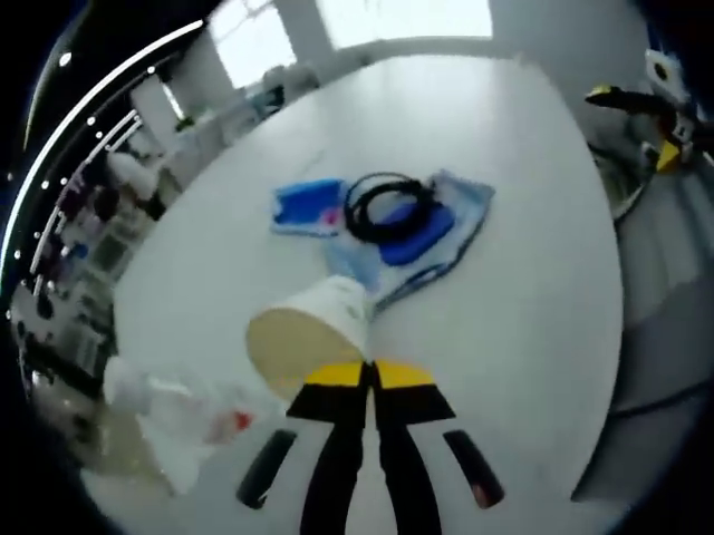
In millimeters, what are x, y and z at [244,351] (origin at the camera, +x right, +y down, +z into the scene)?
(-150, 111, 250)

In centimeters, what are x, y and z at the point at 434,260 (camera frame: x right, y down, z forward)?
(7.5, -0.2, 25.2)

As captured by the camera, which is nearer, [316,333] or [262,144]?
[316,333]

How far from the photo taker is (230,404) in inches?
4.90

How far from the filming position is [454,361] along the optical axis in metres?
0.193

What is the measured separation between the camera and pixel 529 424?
13.5cm

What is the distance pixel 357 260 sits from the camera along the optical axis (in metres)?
0.270

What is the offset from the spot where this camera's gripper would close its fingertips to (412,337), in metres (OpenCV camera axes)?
(0.047, 0.022, 0.093)

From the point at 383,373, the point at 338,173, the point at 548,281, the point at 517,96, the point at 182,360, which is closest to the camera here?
the point at 383,373

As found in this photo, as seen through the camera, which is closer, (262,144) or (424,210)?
(424,210)

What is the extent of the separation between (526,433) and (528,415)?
18 mm

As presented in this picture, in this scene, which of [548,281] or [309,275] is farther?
[309,275]

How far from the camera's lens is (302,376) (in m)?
0.111

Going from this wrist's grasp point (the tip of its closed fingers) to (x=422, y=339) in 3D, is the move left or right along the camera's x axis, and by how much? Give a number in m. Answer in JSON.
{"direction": "right", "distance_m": 0.056}

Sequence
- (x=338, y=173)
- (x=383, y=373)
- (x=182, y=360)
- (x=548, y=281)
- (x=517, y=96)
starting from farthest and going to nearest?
1. (x=517, y=96)
2. (x=338, y=173)
3. (x=182, y=360)
4. (x=548, y=281)
5. (x=383, y=373)

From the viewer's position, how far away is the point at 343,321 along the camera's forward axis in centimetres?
11.5

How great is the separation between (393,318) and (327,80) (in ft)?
4.881

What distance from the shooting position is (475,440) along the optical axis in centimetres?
14.4

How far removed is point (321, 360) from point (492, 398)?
162 millimetres

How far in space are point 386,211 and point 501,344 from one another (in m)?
0.212

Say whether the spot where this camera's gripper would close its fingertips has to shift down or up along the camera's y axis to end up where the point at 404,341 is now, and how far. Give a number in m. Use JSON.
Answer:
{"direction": "down", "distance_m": 0.026}

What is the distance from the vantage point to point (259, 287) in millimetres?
303

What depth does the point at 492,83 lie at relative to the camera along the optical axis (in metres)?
0.608

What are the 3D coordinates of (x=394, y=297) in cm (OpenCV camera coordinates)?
(2.9, 3.7, 24.3)

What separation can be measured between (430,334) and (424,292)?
0.047m

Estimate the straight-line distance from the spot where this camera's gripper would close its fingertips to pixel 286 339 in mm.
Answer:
42

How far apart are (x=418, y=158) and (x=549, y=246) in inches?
10.29
